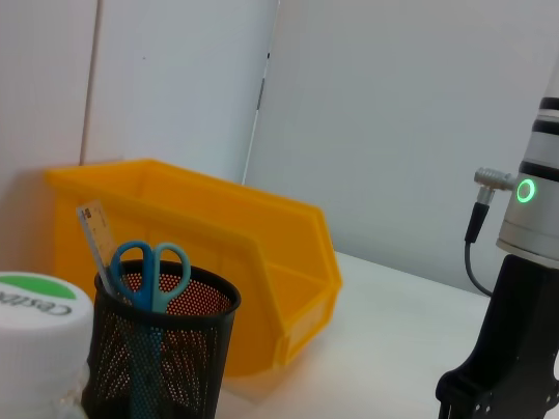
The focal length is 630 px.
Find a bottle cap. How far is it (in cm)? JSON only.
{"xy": [14, 331], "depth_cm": 13.3}
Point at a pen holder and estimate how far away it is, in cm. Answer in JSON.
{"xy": [157, 363], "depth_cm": 33.1}
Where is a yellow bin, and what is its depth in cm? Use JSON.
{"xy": [274, 259], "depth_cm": 57.4}
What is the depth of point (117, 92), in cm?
57.5
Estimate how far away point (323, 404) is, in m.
0.475
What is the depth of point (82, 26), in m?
0.502
